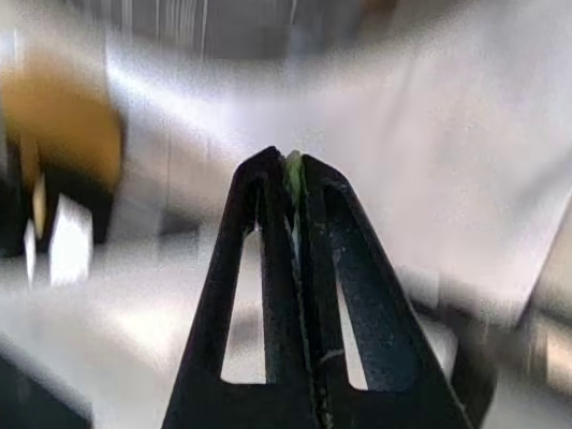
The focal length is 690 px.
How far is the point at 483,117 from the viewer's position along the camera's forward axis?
36.2 cm

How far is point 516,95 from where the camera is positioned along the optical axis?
34.7cm

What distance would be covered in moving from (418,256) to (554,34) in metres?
0.14

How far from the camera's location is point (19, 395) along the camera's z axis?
10.75 inches

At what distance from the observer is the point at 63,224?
1.848 ft

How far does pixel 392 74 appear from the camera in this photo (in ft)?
1.26

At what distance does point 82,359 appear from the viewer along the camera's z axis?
0.27m

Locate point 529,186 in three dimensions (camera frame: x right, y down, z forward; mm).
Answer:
(121, -14, 359)

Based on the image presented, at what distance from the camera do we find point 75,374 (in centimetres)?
26.7

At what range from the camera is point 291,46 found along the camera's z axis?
0.613 feet

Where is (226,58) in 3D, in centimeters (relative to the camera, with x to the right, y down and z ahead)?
(-1.8, -4.6, 20.1)

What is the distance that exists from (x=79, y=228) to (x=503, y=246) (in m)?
0.33

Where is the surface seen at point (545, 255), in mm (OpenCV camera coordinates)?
(131, 21, 367)

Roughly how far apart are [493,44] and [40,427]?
0.888 ft

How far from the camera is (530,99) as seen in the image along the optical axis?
1.130ft

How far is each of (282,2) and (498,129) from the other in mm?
207
